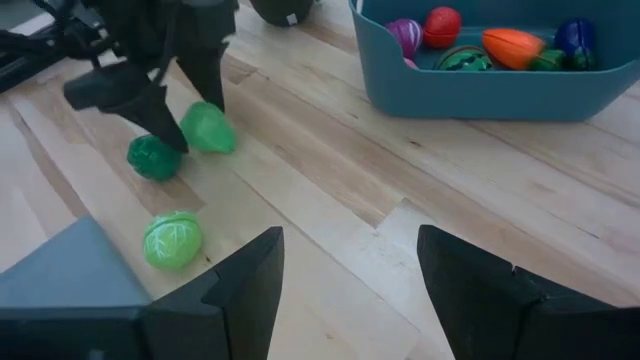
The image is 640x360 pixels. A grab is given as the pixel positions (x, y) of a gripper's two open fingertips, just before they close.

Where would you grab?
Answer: [[151, 281], [209, 214]]

